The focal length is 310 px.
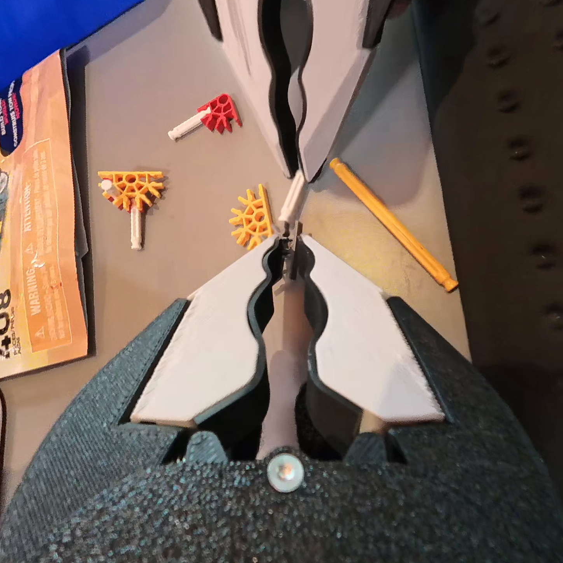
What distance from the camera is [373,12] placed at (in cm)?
9.7

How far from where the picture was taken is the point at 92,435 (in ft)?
0.206

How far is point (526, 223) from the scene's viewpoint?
0.375ft

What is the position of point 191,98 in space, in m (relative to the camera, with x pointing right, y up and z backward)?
(-0.060, 0.124, -0.210)

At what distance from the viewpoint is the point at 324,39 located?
0.355 feet

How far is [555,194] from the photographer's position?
112 millimetres

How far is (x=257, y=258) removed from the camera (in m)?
0.115

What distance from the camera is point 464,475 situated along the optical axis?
54mm

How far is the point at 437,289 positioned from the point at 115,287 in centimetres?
19.3

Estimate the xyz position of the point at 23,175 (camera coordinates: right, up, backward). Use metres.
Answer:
(-0.187, 0.078, -0.233)

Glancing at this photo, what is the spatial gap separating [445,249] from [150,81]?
0.231m

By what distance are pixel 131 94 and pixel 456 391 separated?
275 millimetres

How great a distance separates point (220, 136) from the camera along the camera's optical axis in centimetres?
19.7

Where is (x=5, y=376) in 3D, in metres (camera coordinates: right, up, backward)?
(-0.186, -0.063, -0.222)

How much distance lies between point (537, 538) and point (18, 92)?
0.373 meters

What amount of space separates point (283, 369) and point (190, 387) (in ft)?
0.312

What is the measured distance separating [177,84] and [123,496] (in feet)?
0.797

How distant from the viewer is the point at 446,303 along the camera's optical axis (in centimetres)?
13.8
